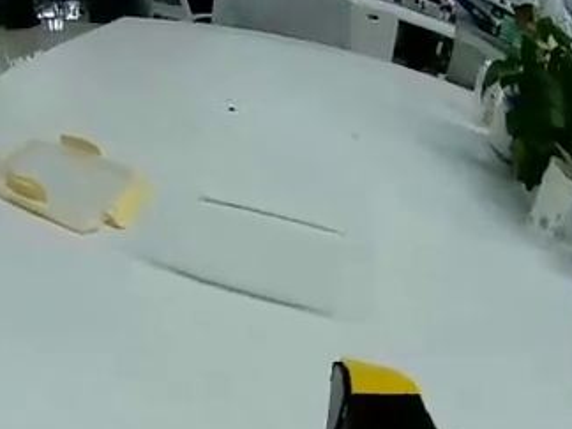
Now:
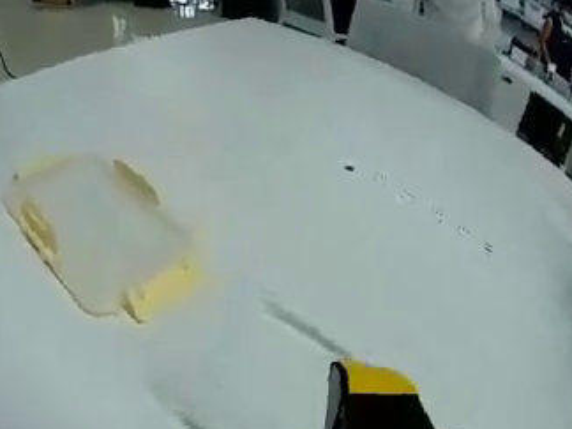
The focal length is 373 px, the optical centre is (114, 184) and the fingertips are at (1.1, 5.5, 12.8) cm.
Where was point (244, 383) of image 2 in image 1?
[206, 243]
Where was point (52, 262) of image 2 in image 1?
[41, 210]
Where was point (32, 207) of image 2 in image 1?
[19, 177]
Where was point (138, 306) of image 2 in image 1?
[116, 216]
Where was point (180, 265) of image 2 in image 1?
[134, 187]
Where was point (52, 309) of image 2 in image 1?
[54, 238]
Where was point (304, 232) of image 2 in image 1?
[214, 152]
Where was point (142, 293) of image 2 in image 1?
[115, 209]
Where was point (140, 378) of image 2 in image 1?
[130, 257]
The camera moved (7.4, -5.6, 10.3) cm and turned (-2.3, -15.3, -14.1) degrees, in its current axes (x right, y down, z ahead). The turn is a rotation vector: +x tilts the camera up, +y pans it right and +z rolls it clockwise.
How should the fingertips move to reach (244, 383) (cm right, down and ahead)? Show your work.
Match in image 1: (206, 243)
Lens distortion: too large to triangulate
Depth by eye ≈ 20.3 cm
Right of the camera ≈ 8.3 cm
Down from the camera ≈ 12.7 cm
Offset = (right, down, depth) − fingertips = (8.3, 12.7, 20.3) − (1.1, 5.5, 12.8) = (7.2, 7.2, 7.5) cm
Would closing now pinch that exact spot? no
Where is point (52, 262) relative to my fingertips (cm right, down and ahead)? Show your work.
Match in image 1: (41, 210)
Lens distortion: small
Corrected for the turn = (41, 210) rotated by (2.3, 15.3, 14.1) degrees = (138, 189)
Parallax in x = 138 − 52 = 86 px
Pixels from centre = 138 − 114 = 24 px
Depth = (focal length × move right − pixels from centre × move ahead) / parallax = (373 × 7.4 − 24 × 10.3) / 86 = (2760.2 − 247.2) / 86 = 2513 / 86 = 29.2 cm
Right of the camera ≈ -5.0 cm
Down from the camera ≈ 6.2 cm
Offset = (right, down, depth) − fingertips = (-5.0, 6.2, 29.2) − (1.1, 5.5, 12.8) = (-6.1, 0.7, 16.4) cm
Would closing now pinch that exact spot? no
